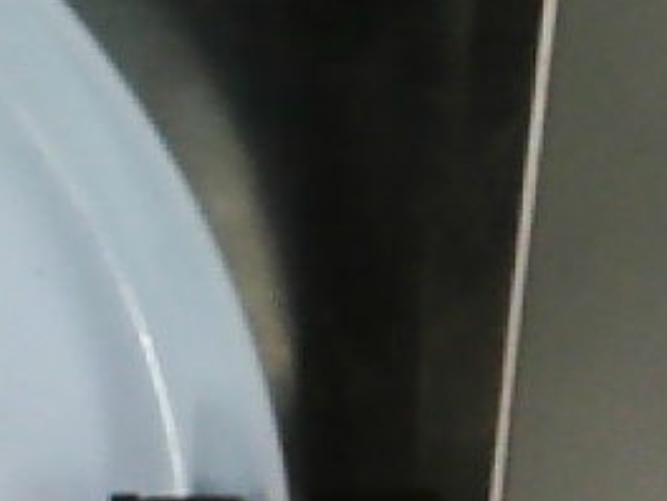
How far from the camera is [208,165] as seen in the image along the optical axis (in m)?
0.14

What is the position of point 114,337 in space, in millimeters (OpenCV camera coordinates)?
(-24, 10, 136)

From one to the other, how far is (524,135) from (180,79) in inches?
1.55

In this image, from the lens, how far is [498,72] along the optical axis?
0.462ft

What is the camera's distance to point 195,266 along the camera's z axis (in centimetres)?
12.8

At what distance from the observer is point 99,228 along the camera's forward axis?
0.435 feet

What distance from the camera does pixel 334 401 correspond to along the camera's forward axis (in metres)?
0.15

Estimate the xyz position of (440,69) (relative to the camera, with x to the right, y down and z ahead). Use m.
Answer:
(0.012, -0.020, 0.140)

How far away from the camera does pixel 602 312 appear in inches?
35.81

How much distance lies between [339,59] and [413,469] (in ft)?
0.16

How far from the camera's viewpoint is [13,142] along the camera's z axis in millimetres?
142

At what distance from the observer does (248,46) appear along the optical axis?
0.455 ft

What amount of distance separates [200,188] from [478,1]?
0.122 feet

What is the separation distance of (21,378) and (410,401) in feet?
0.15

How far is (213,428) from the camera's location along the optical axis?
0.425 feet

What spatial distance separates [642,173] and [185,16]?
0.80 meters

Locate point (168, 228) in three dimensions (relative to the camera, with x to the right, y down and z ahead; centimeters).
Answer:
(-1.7, -0.2, 12.7)

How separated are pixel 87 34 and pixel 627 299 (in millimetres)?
818
